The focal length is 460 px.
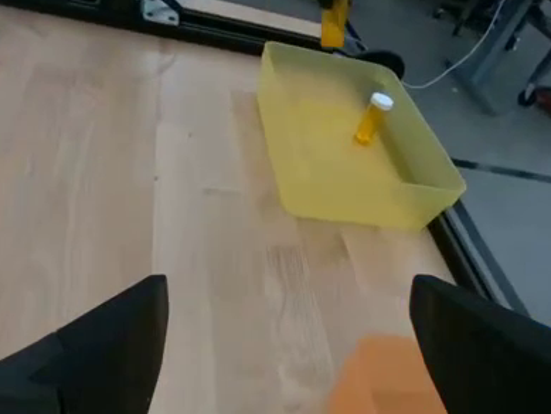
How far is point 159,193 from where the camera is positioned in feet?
1.403

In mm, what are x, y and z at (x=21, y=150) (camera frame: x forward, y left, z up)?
(409, 235, 52)

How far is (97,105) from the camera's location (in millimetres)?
491

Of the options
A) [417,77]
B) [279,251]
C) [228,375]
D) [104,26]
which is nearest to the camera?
[228,375]

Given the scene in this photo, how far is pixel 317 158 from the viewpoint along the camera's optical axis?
55.3 cm

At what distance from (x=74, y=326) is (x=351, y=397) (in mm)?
249

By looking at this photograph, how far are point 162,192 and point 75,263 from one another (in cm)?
11.3

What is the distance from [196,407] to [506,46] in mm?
3779

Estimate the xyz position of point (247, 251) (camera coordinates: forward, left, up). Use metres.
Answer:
(0.412, 0.026, -0.040)

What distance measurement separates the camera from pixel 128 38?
2.018 ft

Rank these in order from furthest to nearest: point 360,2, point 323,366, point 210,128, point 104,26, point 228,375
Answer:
point 360,2
point 104,26
point 210,128
point 323,366
point 228,375

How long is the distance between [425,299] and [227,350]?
25.9 cm

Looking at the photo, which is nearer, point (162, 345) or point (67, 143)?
point (162, 345)

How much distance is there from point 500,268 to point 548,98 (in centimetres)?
203.9

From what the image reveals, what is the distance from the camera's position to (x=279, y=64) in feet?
1.947

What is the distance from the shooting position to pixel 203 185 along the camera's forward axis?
1.491 ft

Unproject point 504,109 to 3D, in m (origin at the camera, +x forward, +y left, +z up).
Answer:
(3.195, -1.534, 0.650)

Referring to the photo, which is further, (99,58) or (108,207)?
(99,58)

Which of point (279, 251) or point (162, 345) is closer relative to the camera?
point (162, 345)

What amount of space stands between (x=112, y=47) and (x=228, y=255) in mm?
358

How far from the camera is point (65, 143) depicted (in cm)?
43.3

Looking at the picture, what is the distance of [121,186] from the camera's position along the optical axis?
417 mm

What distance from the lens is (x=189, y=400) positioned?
0.985ft
